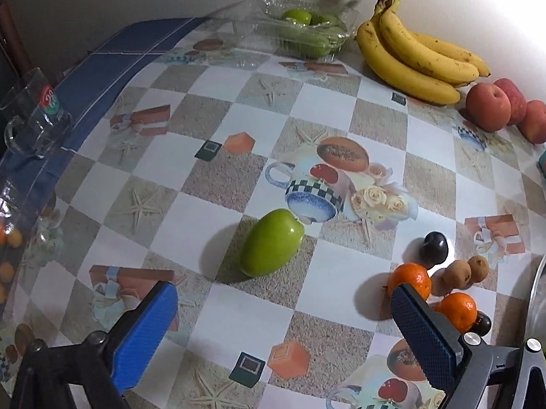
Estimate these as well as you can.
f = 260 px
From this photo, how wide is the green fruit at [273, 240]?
About 3.4 centimeters, judging by the image.
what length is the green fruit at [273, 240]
Approximately 5.4 centimeters.
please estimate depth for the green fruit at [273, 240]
That's 17.5 centimeters.
